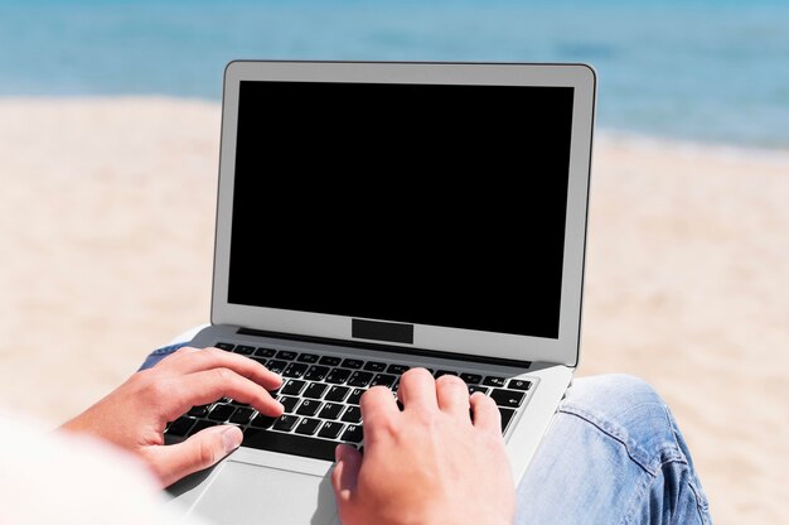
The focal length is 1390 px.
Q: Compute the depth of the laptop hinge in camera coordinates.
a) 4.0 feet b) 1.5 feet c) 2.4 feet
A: a
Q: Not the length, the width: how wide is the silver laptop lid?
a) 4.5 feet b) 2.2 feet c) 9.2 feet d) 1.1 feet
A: d
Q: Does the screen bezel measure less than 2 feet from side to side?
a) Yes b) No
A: a
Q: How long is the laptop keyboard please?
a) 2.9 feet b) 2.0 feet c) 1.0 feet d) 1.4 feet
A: c
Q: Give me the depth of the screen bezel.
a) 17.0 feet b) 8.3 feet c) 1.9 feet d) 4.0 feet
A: d
